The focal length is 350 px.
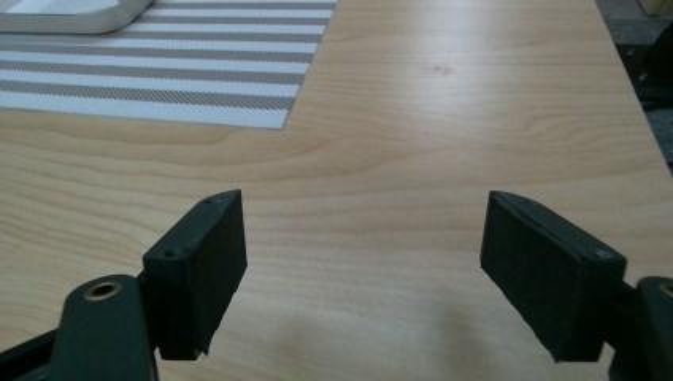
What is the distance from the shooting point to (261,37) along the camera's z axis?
0.797 feet

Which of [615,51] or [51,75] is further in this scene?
[51,75]

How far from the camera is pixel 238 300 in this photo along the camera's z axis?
0.130m

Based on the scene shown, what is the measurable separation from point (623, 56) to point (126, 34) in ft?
5.215

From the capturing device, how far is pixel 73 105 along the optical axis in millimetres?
216

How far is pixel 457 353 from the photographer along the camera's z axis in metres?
0.112

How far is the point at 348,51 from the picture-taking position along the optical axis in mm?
221

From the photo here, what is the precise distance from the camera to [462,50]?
0.210 metres

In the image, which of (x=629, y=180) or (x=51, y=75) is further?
(x=51, y=75)

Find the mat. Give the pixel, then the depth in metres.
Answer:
(159,72), 0.229 metres

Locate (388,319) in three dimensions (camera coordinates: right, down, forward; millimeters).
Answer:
(18, 46, 121)

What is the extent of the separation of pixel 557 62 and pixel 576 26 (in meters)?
0.042

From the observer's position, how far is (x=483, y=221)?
0.140m

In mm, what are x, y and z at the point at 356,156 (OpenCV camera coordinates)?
(10, -16, 167)

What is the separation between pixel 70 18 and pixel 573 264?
0.338m

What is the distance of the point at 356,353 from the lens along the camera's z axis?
11.5 cm

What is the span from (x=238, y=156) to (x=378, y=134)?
0.235 feet

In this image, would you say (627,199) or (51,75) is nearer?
(627,199)
